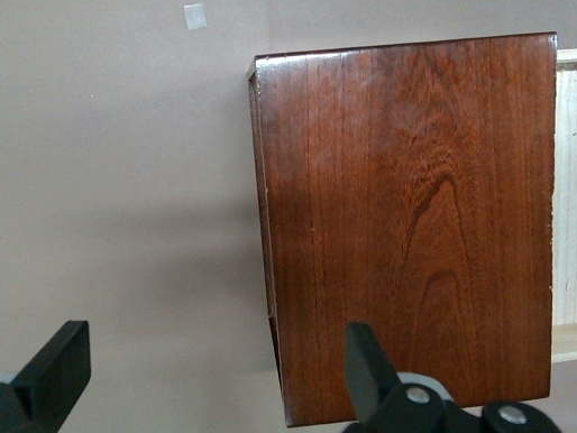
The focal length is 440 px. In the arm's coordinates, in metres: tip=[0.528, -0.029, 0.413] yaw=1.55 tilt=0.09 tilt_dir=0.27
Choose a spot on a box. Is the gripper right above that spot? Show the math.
Box: pixel (411, 219)
Where the gripper would land: (230, 162)
Gap right in the picture ≈ 0.161 m
Gap up in the picture ≈ -0.023 m
Picture right, in the arm's axes = (cos(yaw), sin(yaw)) = (cos(1.55), sin(1.55)) = (0.021, 1.000)
Picture up, in the arm's axes = (-sin(yaw), cos(yaw)) = (-1.000, 0.021)
Move = gap right × picture right + gap up × picture up = 0.161 × (0.021, 1.000) + (-0.023) × (-1.000, 0.021) = (0.026, 0.161) m
New position = tip + move = (0.528, -0.029) + (0.026, 0.161) = (0.554, 0.132) m
Length of the move = √(0.026² + 0.161²) = 0.163 m
Lined up (within 0.02 m)? 0.163 ≥ 0.02, so no
